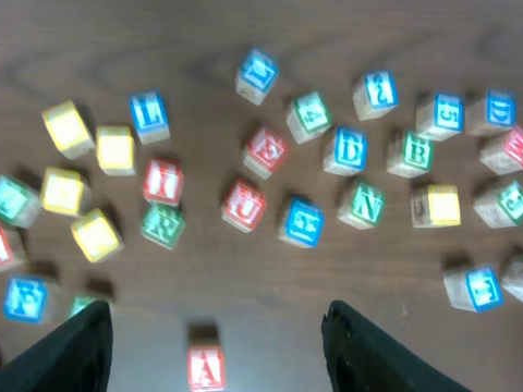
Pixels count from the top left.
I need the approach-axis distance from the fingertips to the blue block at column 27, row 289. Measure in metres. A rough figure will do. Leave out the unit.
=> 0.16
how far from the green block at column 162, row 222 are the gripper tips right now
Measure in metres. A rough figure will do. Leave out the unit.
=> 0.23
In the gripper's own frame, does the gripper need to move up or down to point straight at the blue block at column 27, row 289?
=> down
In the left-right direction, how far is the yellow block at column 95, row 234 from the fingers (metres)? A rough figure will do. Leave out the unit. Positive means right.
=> -0.10
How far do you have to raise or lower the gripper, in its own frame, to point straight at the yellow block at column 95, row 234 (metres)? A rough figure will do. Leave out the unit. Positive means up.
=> -0.09
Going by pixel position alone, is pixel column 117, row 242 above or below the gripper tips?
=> above
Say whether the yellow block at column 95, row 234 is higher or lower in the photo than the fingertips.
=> higher
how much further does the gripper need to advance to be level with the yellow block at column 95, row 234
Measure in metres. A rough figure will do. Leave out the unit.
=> 0.19
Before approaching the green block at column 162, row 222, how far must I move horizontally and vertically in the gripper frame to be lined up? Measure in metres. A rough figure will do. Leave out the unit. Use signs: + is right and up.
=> -0.05, -0.09
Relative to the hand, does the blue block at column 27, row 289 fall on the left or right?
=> left
